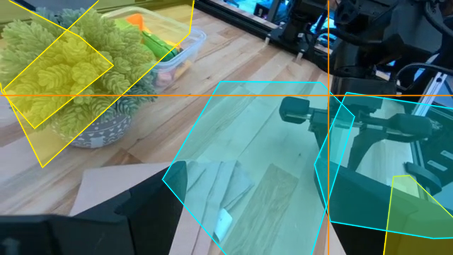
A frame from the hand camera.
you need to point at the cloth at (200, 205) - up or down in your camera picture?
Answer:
Down
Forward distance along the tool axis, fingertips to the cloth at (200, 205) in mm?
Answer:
105 mm
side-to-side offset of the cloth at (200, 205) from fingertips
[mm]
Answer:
Left 41 mm
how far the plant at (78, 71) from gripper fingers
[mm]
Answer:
185 mm
